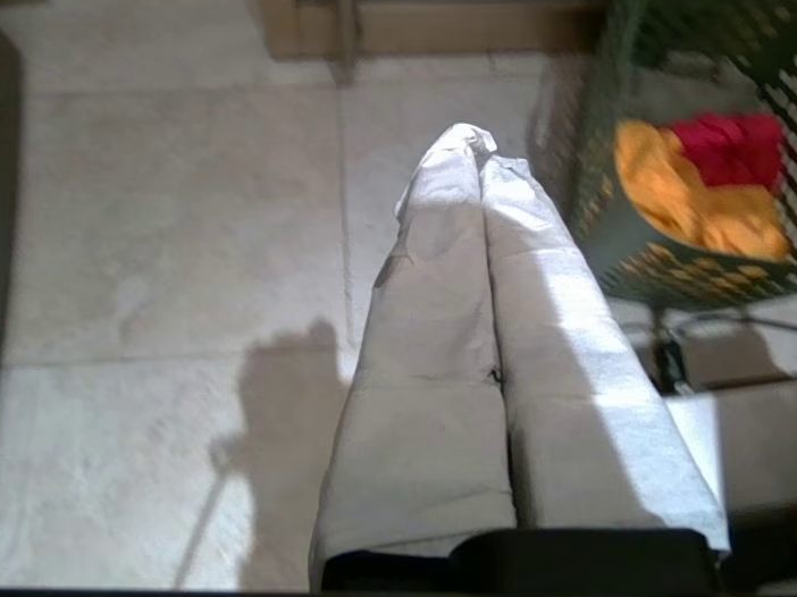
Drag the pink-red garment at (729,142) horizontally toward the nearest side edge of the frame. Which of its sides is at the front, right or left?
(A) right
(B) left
A
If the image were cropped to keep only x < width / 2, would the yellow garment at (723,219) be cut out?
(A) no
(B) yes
B
